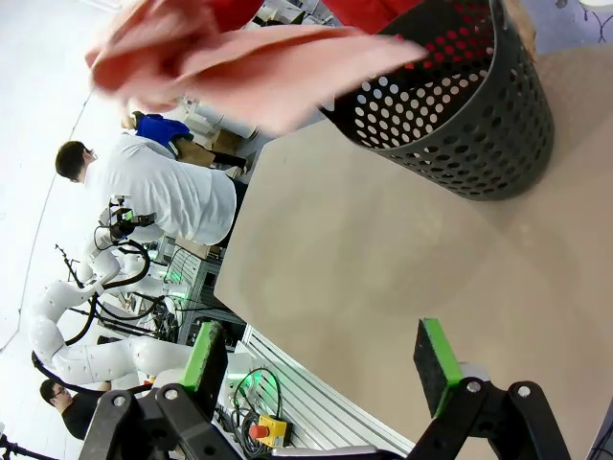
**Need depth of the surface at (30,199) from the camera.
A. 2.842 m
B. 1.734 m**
A

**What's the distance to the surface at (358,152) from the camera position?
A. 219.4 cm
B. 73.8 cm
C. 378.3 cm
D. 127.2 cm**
B

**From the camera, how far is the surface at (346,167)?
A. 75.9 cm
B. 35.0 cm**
A

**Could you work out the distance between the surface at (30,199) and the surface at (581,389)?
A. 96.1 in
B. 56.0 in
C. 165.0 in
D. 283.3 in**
C

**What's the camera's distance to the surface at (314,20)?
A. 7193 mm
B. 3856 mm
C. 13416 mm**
B

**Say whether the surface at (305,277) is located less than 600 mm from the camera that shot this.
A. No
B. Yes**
A

